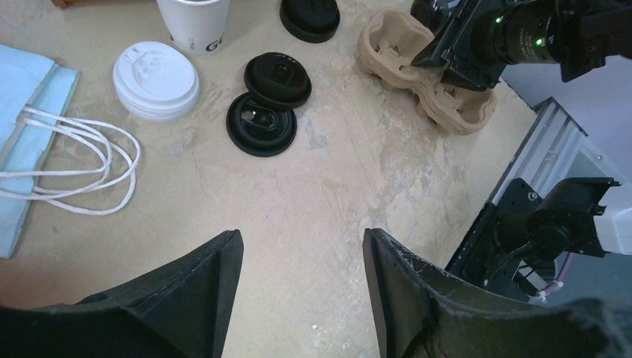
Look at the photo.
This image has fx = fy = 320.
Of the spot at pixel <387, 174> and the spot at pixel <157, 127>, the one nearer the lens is the spot at pixel <157, 127>.
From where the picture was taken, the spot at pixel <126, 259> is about 330 millimetres away.
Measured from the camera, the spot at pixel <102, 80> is 366 millimetres away.
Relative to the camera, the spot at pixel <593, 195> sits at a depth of 347 millimetres.
